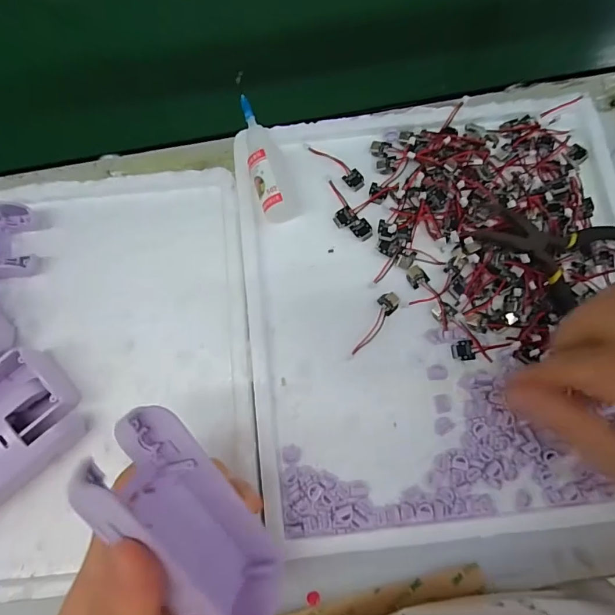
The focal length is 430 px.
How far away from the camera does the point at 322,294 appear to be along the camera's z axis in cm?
28.1

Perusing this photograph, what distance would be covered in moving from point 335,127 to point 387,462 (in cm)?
22.5

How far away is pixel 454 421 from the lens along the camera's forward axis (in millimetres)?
262

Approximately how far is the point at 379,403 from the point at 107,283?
0.637ft

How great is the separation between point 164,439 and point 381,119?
0.249 metres

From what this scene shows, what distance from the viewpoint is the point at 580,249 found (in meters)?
0.278

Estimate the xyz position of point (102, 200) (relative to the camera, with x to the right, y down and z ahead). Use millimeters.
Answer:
(-140, -73, 293)

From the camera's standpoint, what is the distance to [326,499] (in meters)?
0.252

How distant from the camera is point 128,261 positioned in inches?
11.37

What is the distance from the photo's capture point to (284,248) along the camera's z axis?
286 mm

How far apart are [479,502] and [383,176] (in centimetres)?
21.5

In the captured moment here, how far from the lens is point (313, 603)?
0.842 ft

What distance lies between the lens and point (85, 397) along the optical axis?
268 mm

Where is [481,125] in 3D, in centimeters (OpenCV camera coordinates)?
(12.2, -12.8, 30.3)

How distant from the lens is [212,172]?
29.1cm

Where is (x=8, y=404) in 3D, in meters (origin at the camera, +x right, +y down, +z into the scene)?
(-0.170, 0.055, 0.244)

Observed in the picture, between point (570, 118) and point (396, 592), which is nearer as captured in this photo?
point (396, 592)

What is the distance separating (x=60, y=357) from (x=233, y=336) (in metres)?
0.111

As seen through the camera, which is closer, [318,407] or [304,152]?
[318,407]

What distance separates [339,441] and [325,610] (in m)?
0.099

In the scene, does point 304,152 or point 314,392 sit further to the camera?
point 304,152
